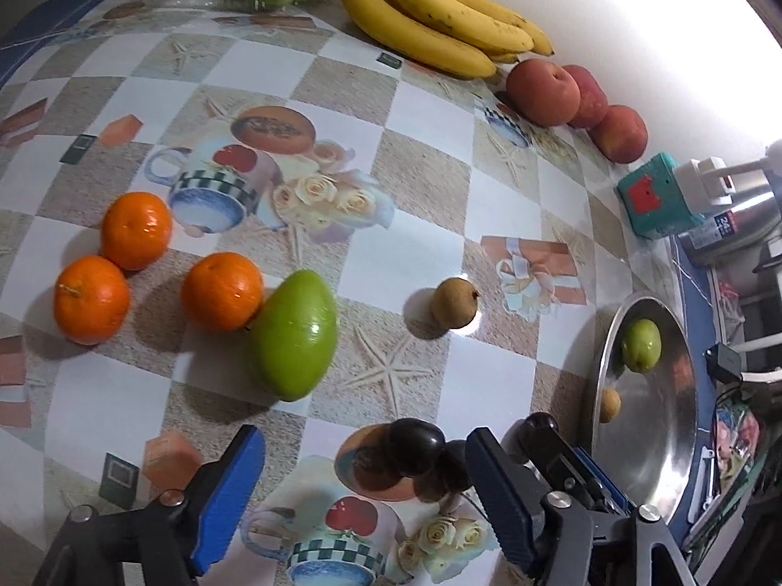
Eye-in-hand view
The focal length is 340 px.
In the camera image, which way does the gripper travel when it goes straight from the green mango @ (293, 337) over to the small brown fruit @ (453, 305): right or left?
right
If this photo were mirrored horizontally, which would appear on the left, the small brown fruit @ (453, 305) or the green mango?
the small brown fruit
